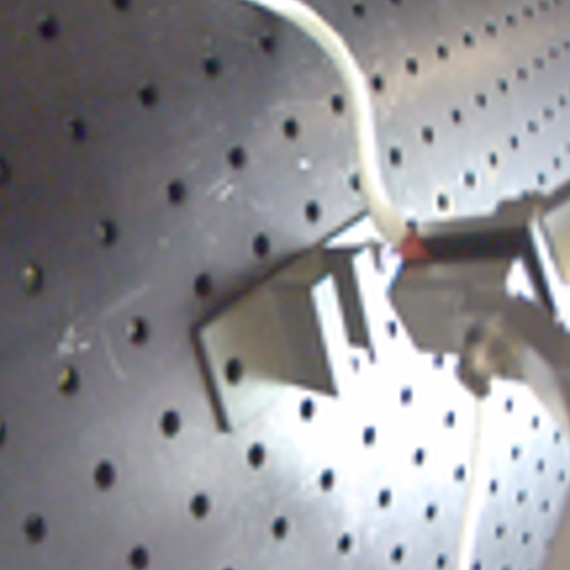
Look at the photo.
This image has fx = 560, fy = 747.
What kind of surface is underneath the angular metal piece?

A grey surface with rows of holes.

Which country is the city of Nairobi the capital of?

Nairobi is the capital of Kenya.

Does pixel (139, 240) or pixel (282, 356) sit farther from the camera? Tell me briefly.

Farther: pixel (282, 356)

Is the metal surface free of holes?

No, it has many holes.

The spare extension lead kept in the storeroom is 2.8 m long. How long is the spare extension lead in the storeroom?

The spare extension lead is 2.8 m long.

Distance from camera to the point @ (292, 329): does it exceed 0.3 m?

no

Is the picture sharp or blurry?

Somewhat blurry, with low detail.

